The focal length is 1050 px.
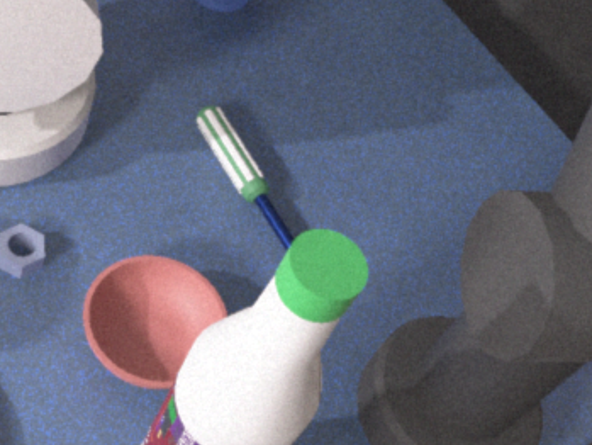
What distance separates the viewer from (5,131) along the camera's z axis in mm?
610

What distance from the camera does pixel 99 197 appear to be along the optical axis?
25.50 inches

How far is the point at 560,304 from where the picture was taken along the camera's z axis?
0.463 m

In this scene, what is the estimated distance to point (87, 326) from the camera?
0.565m

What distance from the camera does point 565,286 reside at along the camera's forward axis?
1.512 ft

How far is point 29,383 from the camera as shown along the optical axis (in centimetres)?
56.4
